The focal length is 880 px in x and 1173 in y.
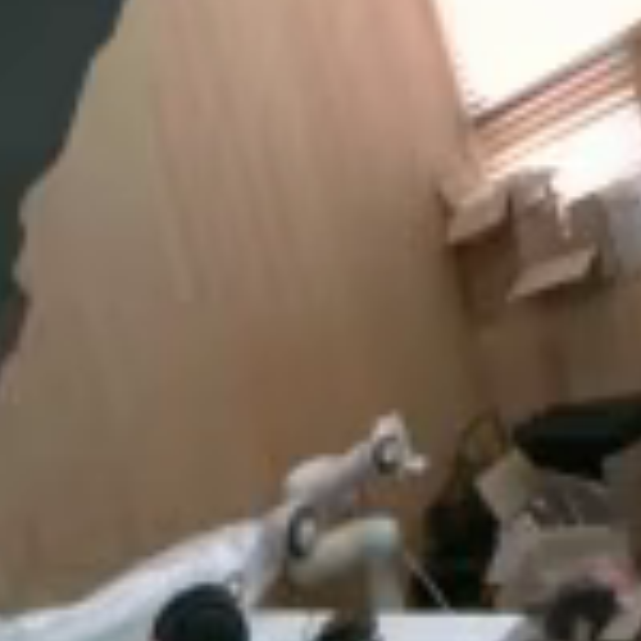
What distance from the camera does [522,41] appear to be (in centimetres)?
344.8

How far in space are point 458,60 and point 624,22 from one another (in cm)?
86.9

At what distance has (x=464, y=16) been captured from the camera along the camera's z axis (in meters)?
3.672

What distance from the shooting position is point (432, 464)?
330.6 centimetres

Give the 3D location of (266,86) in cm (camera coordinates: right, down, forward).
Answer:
(-19.1, -62.9, 314.7)

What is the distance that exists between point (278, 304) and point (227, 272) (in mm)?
200

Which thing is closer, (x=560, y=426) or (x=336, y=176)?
(x=560, y=426)

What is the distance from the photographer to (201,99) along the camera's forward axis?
2.981 m

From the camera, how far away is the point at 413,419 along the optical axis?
3.293 meters

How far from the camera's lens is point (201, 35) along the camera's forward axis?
3.023m

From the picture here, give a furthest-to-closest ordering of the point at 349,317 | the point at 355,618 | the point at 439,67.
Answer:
the point at 439,67 > the point at 349,317 > the point at 355,618

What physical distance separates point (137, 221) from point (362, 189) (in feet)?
2.951

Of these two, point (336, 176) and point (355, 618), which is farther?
point (336, 176)

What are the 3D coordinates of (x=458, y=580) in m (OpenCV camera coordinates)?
(0.485, 0.680, 3.120)

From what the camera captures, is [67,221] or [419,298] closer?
[67,221]

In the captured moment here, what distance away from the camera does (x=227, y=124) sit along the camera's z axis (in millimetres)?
3025

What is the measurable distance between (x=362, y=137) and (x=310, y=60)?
29.3 cm

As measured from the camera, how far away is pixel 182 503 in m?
2.721

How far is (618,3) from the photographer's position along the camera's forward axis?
120.50 inches

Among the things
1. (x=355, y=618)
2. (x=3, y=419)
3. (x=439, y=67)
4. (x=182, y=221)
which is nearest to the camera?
(x=355, y=618)

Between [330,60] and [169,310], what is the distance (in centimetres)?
102.2

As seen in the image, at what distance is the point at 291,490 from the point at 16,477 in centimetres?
75.4

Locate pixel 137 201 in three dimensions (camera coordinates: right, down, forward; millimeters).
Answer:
(-549, -279, 2788)
